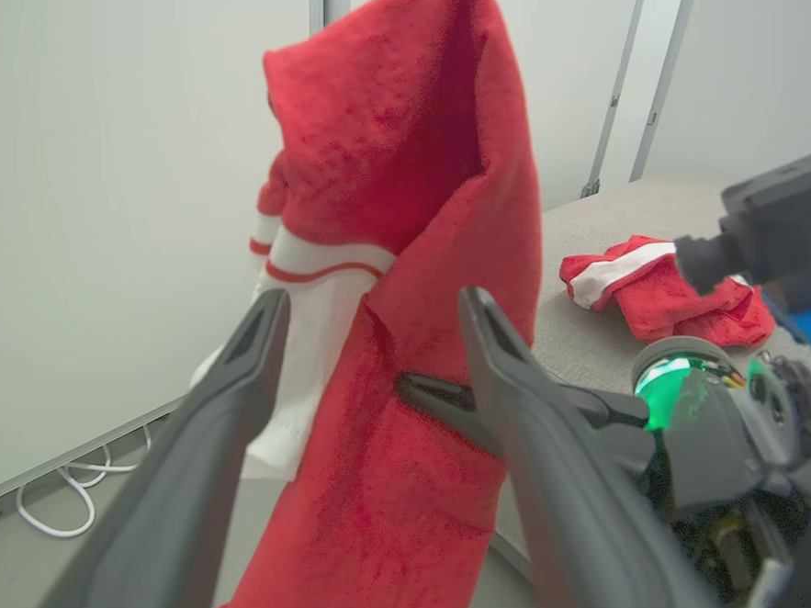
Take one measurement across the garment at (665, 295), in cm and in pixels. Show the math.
Real size ≈ 18.1 cm
Edges: (589, 255), (758, 345)
Size in pixels = √((758 - 589)² + (345 - 255)²) = 191 px
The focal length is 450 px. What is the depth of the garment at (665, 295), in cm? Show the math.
Depth = focal length · real size / size in pixels = 450 · 18.1 / 191 = 42.6 cm
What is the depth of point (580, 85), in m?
1.22
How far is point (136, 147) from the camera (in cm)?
56.5
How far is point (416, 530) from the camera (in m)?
0.16
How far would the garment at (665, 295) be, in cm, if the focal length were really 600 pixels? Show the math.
Depth = focal length · real size / size in pixels = 600 · 18.1 / 191 = 56.9 cm
